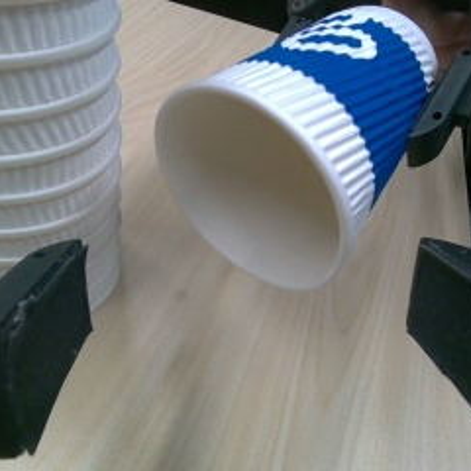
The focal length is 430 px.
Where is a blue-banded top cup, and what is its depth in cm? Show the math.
Location: (281, 132)
Edge pixels: (206, 80), (388, 177)
Size in pixels = √((388 - 206)² + (177 - 80)²) = 206 px
Physical size ≈ 6.3 cm
Depth = focal length × physical size / size in pixels = 430 × 6.3 / 206 = 13.2 cm
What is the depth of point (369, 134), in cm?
12.5
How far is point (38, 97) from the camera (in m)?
0.12
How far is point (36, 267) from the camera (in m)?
0.08
